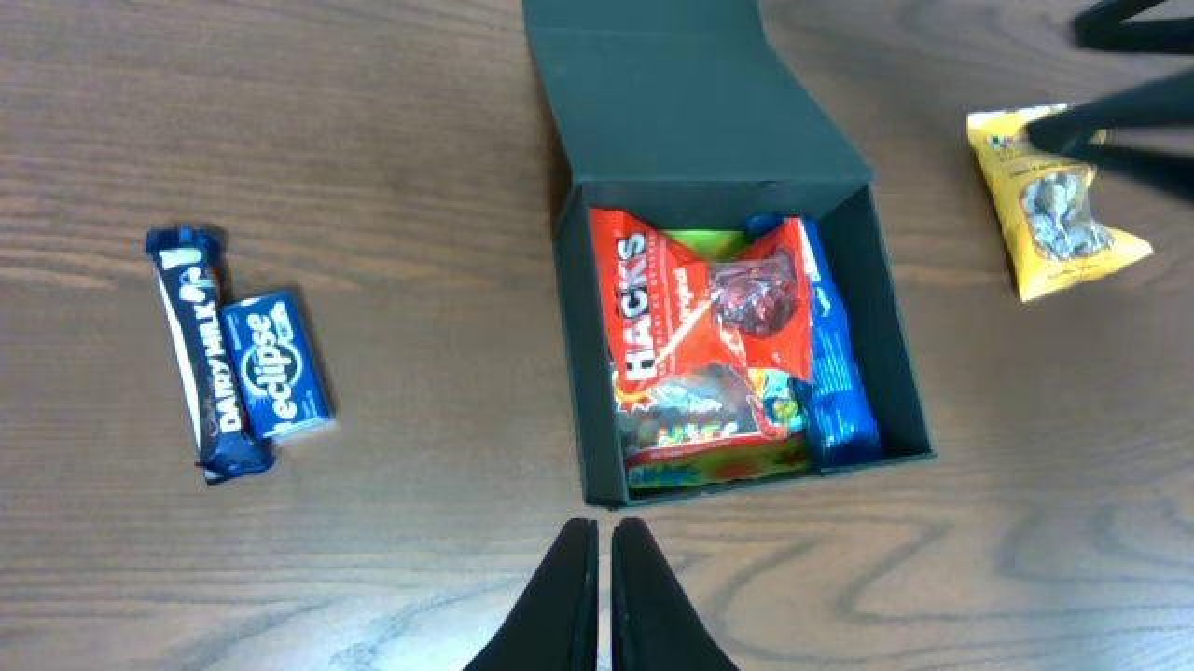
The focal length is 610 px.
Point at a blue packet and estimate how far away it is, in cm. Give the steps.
Position in the image: (263, 319)
Opposite edges: (256, 296), (294, 433)
Apparent span = √((294 − 256)² + (433 − 296)²) = 142 px
Real span ≈ 8.0 cm
Distance = focal length × real span ÷ apparent span = 610 × 8.0 ÷ 142 = 34.4 cm
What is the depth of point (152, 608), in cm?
31.6
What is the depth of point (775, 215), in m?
0.417
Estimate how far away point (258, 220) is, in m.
0.373
